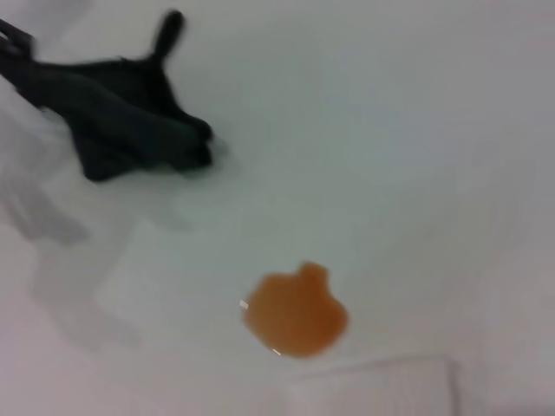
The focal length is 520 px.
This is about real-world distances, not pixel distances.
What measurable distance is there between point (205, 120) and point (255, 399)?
0.175 metres

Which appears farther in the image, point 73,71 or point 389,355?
point 73,71

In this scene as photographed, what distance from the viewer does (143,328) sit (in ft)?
0.899

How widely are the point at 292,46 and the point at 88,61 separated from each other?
0.476ft

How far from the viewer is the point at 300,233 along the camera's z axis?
0.292 m

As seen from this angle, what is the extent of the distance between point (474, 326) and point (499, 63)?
0.176m

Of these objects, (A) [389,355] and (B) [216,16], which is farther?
(B) [216,16]

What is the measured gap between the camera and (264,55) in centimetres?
36.0

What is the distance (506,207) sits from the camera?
288 millimetres

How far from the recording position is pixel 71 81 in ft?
1.051

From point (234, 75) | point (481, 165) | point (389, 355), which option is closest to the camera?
point (389, 355)

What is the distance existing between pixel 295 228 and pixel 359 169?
0.176 ft

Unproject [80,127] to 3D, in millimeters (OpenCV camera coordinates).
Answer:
(-123, -49, 320)

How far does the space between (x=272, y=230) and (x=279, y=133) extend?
6.8 cm

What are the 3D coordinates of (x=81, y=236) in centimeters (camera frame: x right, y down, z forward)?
(-11.7, 1.5, 30.5)

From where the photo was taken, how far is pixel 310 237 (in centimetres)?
29.1

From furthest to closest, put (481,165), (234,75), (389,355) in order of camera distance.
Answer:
(234,75), (481,165), (389,355)

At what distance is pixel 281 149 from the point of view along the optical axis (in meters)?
0.321

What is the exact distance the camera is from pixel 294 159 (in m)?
0.317

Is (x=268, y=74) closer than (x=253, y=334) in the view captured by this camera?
No

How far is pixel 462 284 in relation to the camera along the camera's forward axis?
27.0 centimetres

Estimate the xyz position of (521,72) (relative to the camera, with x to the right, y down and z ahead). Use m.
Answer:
(0.150, -0.086, 0.333)

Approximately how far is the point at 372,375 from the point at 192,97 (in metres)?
0.208
